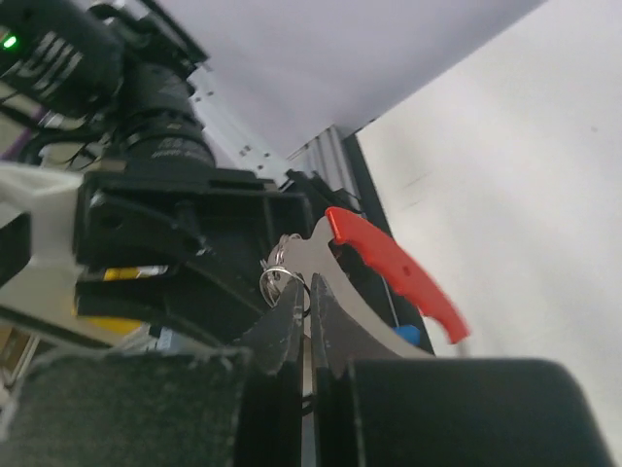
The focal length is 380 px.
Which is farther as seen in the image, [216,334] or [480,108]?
[480,108]

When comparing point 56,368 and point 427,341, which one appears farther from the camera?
point 427,341

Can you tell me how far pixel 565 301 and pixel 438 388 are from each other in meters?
0.41

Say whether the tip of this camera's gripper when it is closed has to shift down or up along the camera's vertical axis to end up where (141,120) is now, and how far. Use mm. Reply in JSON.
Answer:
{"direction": "up", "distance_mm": 83}

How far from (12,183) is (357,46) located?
0.67m

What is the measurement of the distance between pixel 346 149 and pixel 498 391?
2.444 feet

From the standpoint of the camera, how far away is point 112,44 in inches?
7.90

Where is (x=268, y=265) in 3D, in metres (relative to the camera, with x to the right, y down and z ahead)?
(-0.019, 0.012, 0.169)

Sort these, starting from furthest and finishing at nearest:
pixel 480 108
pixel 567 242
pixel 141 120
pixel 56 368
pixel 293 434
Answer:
pixel 480 108
pixel 567 242
pixel 141 120
pixel 293 434
pixel 56 368

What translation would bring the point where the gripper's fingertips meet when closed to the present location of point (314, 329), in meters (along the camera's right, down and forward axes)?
(0.002, 0.005, -0.055)

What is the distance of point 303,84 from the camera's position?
73.7cm

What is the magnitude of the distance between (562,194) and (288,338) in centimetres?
45.0

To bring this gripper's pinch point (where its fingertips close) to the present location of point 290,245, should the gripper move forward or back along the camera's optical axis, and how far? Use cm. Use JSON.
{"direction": "forward", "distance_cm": 2.1}

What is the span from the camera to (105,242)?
0.16 m

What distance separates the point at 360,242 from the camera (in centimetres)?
18.6

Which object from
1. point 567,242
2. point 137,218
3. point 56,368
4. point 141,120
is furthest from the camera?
point 567,242

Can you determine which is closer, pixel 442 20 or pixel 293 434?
pixel 293 434

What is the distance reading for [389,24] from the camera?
67.6 cm

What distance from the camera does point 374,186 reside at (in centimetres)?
63.3

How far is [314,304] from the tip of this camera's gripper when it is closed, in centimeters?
3.8

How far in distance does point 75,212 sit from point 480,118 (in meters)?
0.56

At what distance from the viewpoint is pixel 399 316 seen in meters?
0.47

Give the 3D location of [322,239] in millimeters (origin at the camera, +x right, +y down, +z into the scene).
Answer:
(5, 1, 173)

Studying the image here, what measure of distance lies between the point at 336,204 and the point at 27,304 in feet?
8.91

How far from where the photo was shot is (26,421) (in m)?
0.03

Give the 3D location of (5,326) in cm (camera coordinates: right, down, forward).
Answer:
(-187.8, 53.8, 229.8)

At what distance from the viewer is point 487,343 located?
15.33 inches
